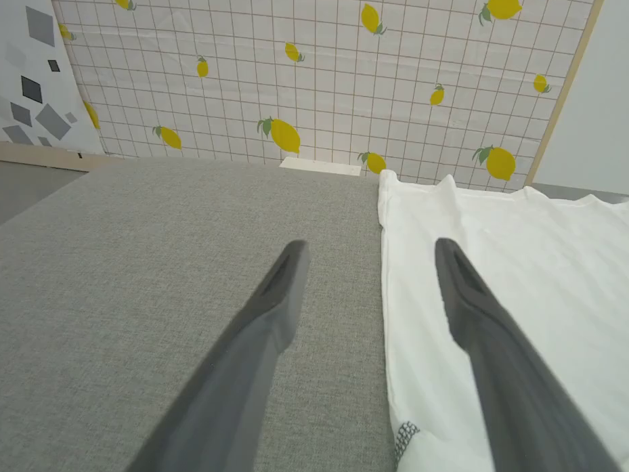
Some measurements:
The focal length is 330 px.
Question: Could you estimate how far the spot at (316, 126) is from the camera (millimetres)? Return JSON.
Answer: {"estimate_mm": 900}

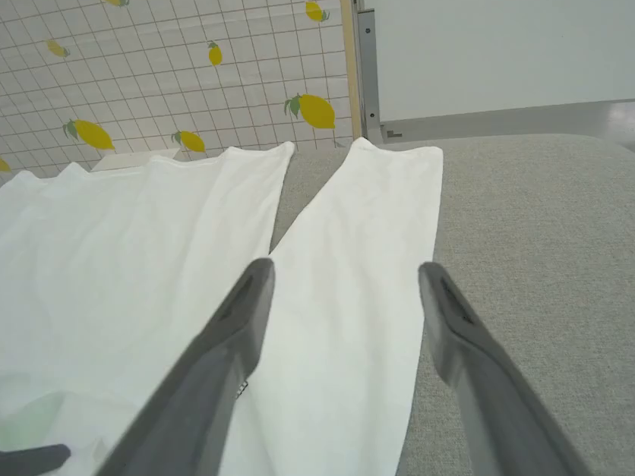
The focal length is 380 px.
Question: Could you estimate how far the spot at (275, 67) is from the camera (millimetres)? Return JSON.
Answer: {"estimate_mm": 839}

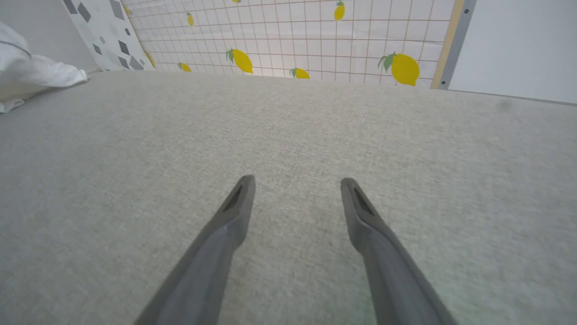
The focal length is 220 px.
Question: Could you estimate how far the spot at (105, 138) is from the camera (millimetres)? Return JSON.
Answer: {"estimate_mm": 208}

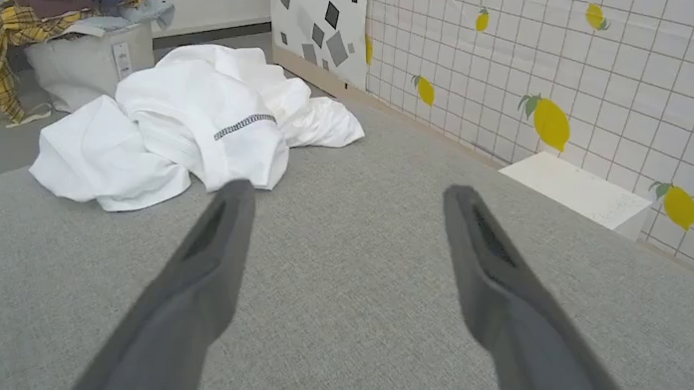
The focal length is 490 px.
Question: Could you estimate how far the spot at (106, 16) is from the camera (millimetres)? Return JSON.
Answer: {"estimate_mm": 1296}

